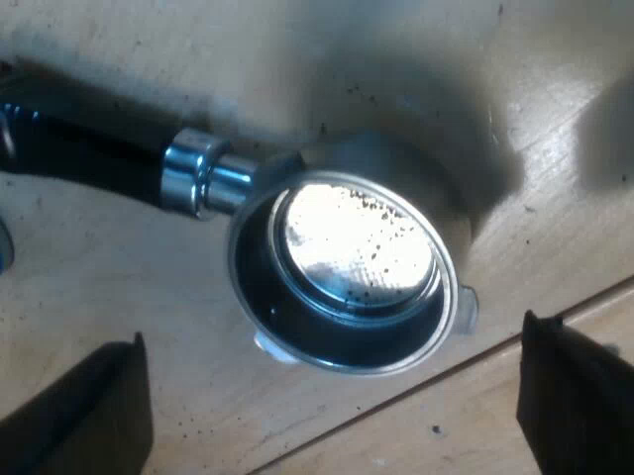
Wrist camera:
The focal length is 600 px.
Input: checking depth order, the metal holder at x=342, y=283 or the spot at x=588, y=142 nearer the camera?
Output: the spot at x=588, y=142
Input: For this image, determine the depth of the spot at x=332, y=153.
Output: about 13.9 centimeters
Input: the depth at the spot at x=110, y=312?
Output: about 26.4 centimeters
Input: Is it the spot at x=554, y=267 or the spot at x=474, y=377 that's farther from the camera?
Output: the spot at x=474, y=377
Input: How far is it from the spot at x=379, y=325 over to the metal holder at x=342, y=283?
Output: about 1.6 centimeters
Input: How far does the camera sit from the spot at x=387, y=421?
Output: about 22.3 centimeters
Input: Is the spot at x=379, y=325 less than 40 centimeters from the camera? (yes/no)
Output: yes
